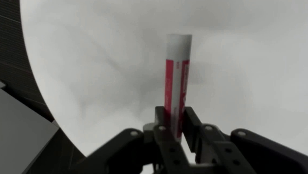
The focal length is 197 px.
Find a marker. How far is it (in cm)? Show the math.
Location: (176, 78)
Edges: (164, 86), (186, 88)
Span in pixels = √((186 − 164)² + (88 − 86)²) = 22 px
Physical span ≈ 1.7 cm
Distance from the camera = focal length × physical span / span in pixels = 197 × 1.7 / 22 = 15.2 cm
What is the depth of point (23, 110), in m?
1.11
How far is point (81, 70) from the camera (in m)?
0.31
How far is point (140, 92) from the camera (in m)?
0.31
